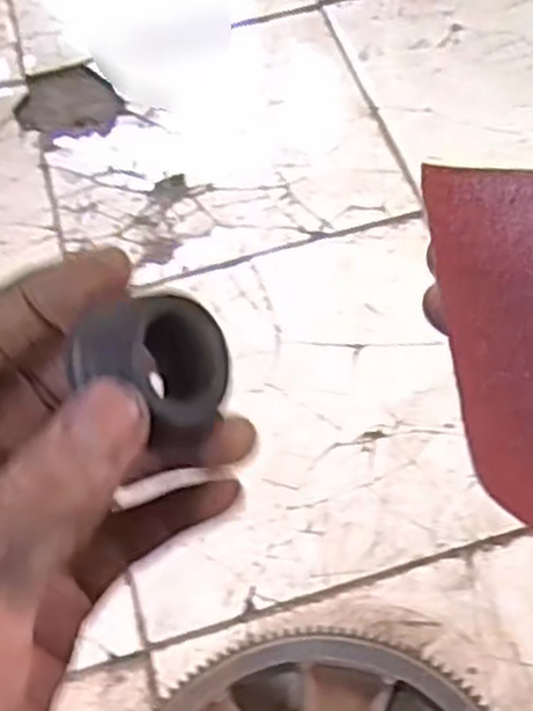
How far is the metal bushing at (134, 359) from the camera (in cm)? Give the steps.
Edges: (165, 291), (165, 457)
Actual size ≈ 3.6 cm
Apparent size = 457 − 291 = 166 px
Focal length ≈ 900 px
Depth = focal length × actual size / apparent size = 900 × 3.6 / 166 = 19.5 cm
